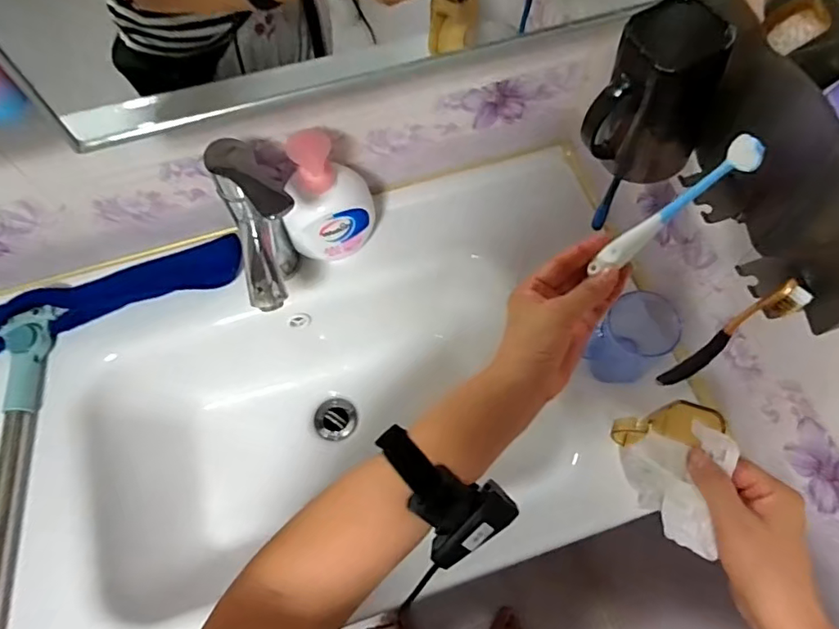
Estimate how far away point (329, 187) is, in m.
0.557
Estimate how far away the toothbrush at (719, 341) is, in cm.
40.4
